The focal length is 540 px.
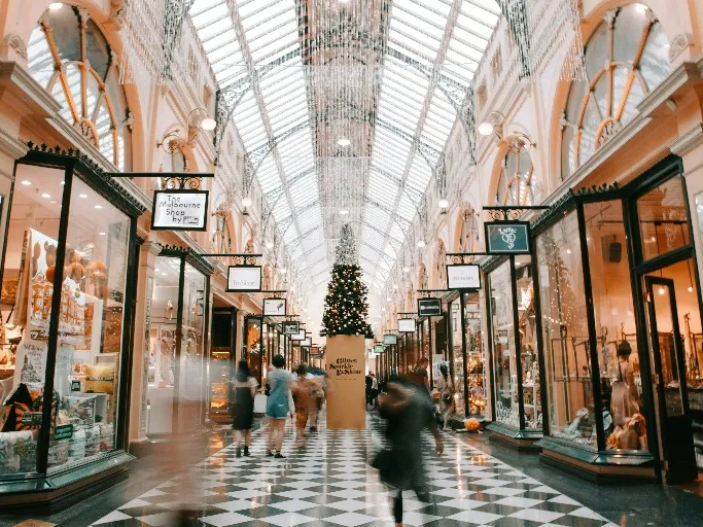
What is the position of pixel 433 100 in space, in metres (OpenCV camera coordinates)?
(2.34, -4.65, 15.56)

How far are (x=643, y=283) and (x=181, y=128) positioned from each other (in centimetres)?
876

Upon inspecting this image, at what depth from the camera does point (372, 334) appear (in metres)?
15.1

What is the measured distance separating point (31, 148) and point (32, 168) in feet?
0.64

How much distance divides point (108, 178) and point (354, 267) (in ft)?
32.2

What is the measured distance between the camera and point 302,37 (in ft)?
46.4

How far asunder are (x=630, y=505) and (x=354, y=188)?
22.9 meters

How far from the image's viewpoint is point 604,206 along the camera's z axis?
23.2 ft

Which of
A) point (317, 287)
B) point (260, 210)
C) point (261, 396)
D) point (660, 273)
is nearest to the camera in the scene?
point (660, 273)

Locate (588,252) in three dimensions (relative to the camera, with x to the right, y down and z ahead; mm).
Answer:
(3081, -141, 7149)

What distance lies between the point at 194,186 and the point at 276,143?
304 inches

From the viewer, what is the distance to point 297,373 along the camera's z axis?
10871 millimetres

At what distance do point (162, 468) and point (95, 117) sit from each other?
5.97m

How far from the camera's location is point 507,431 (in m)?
9.91

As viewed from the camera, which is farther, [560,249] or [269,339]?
[269,339]

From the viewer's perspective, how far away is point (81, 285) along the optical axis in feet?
20.2

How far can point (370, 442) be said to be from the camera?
10.6m

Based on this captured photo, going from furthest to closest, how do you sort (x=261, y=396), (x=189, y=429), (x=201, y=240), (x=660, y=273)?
(x=261, y=396) → (x=201, y=240) → (x=660, y=273) → (x=189, y=429)

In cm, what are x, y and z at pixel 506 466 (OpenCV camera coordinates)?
(216, 282, 760)

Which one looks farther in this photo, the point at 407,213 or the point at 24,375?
the point at 407,213

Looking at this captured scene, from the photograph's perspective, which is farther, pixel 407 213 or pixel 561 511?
pixel 407 213

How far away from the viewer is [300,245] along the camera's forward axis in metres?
36.5

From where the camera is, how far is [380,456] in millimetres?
4251
